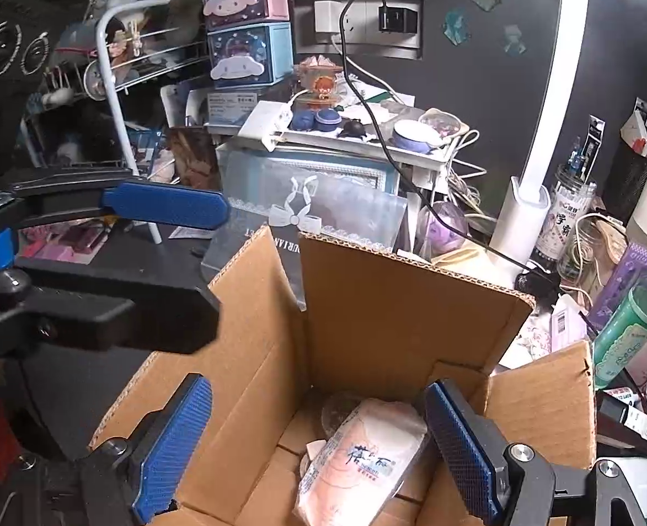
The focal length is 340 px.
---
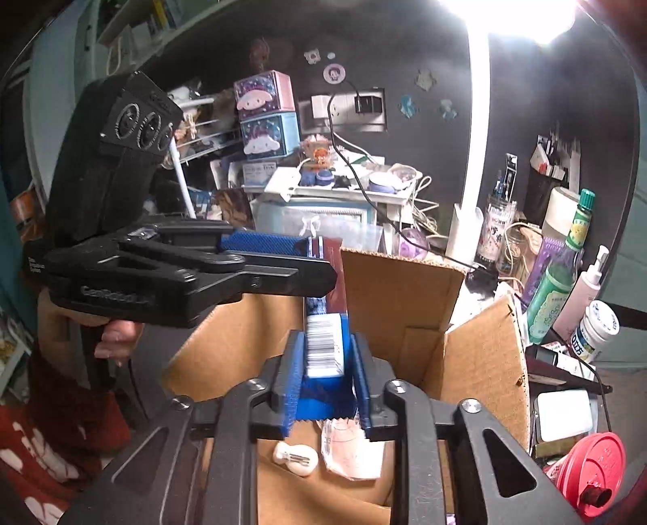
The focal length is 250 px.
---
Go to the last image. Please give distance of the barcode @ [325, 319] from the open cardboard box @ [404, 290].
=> Approx. 0.093 m.
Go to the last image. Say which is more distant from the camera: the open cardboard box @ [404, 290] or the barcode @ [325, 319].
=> The open cardboard box.
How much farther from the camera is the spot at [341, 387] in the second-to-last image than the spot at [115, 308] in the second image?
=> 0.209 m.
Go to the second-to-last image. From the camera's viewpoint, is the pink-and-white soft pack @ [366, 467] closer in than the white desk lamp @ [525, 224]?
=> Yes.
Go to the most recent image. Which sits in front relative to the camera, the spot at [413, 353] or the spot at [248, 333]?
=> The spot at [248, 333].
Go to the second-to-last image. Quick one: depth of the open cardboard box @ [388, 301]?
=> Approx. 0.191 m.
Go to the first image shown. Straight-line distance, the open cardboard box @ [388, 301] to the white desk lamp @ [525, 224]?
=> Approx. 0.246 m.
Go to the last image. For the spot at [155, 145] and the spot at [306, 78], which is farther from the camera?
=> The spot at [306, 78].
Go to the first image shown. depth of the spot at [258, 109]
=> Approx. 0.381 m.
